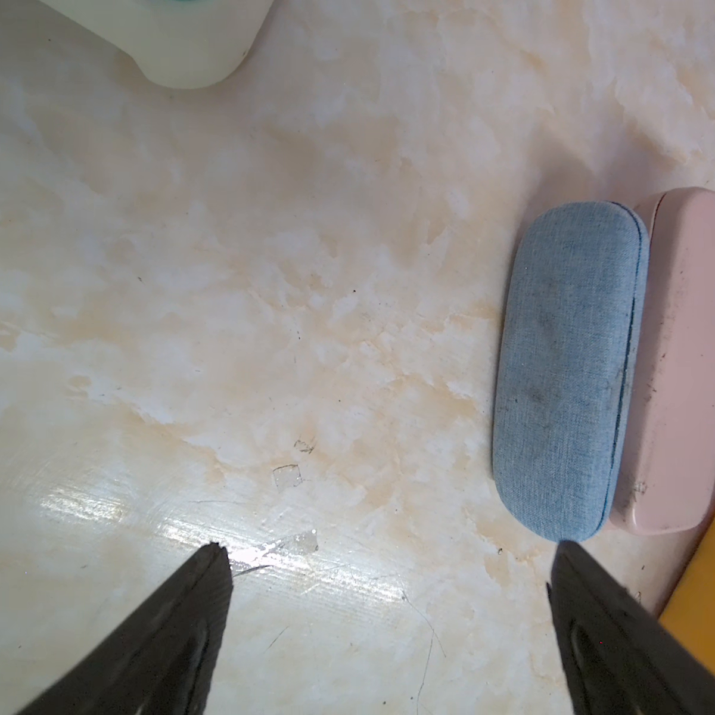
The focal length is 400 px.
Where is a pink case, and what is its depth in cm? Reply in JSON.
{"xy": [687, 372], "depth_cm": 19.3}
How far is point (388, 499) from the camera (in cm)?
20.9
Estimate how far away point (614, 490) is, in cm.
19.0
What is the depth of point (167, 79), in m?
0.140
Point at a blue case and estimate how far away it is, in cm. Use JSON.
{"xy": [568, 378], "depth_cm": 18.5}
